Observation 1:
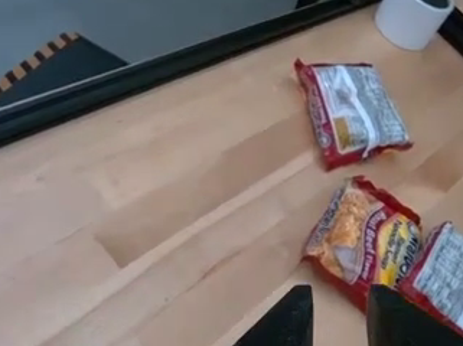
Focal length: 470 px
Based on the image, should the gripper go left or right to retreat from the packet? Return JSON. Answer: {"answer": "left"}
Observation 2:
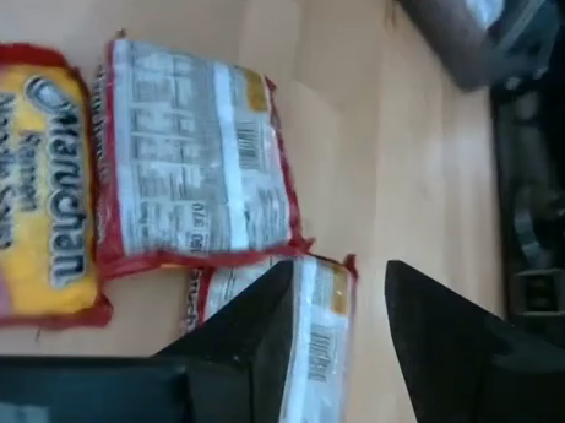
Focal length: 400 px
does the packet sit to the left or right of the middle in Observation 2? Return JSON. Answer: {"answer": "left"}
